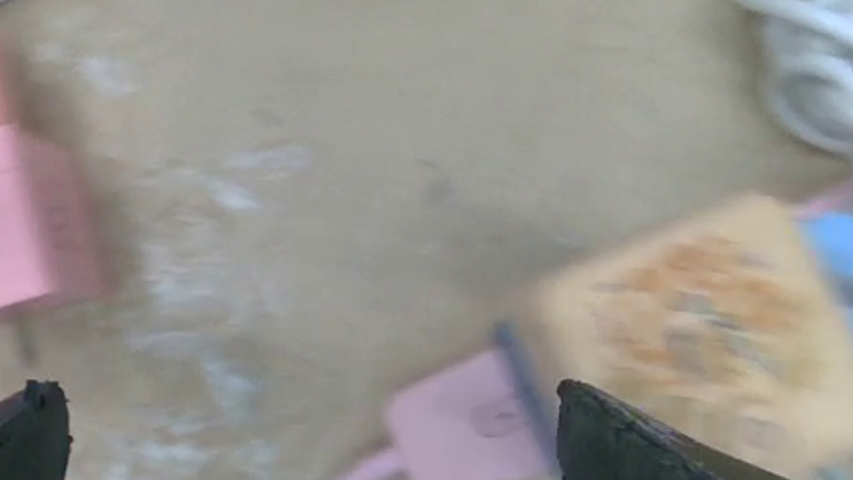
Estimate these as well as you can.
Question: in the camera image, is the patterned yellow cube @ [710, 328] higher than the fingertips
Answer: yes

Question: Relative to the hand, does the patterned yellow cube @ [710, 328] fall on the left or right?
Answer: right

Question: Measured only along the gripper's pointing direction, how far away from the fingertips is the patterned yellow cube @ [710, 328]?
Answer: 0.02 meters

